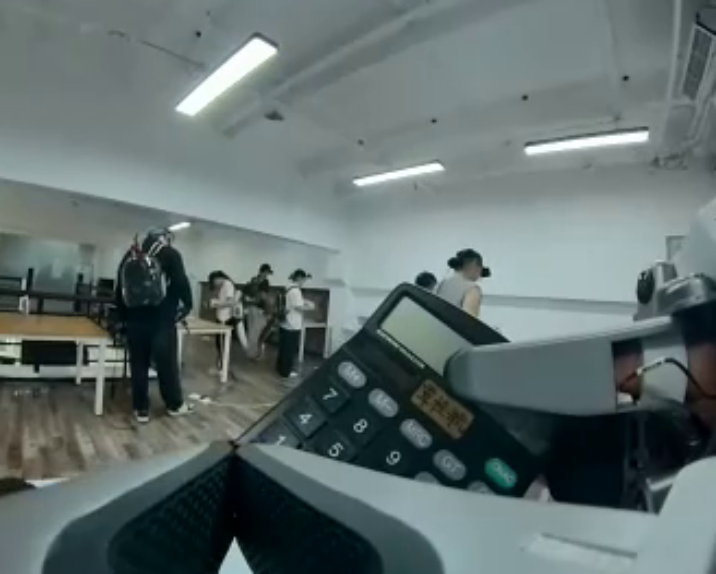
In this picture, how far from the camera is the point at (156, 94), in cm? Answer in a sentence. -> The estimated depth of the point at (156, 94) from the camera is 306 cm.
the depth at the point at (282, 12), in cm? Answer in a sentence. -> The distance from the camera to the point at (282, 12) is 228 cm.
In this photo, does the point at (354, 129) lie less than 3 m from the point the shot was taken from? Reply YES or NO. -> NO
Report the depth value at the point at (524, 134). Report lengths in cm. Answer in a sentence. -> Relative to the camera, the point at (524, 134) sits at a depth of 386 cm.
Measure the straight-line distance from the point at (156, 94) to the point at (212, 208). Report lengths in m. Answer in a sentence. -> Taking depth into account, the point at (156, 94) and the point at (212, 208) are 1.63 m apart.
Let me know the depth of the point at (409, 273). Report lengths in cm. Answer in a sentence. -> From where the picture was taken, the point at (409, 273) is about 534 cm away.
